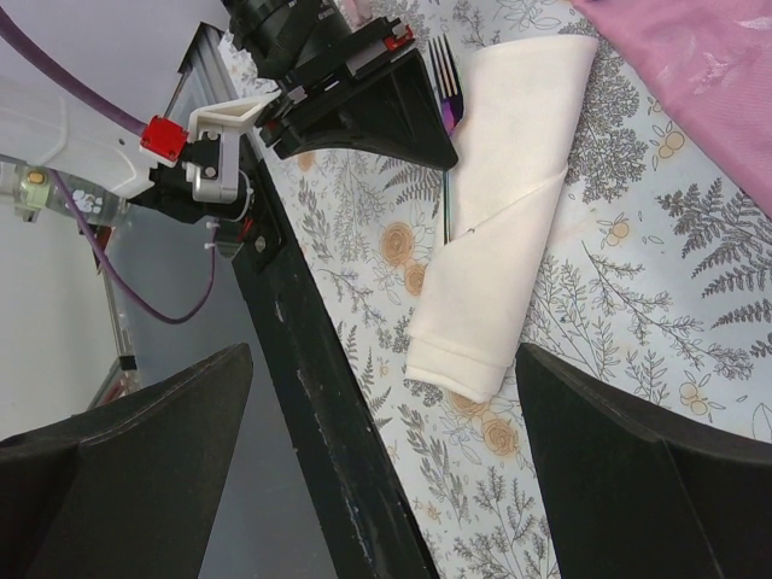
width (the napkin @ (524, 85)) (cm)	7
max dimension of the napkin @ (524, 85) (cm)	25
the napkin @ (524, 85) depth value (cm)	31
